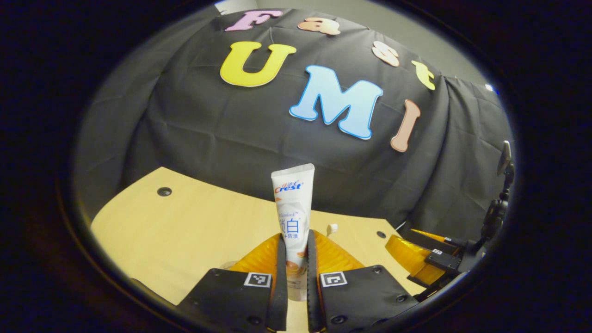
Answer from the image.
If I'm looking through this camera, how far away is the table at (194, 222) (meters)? ~0.342 meters
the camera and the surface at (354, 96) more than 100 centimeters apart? No
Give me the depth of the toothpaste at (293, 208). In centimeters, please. ~11.5 centimeters
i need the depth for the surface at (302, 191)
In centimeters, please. ~11.7 centimeters
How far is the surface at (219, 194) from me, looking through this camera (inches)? ~21.6 inches
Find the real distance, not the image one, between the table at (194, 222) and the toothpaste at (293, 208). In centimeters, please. ~40.3 centimeters
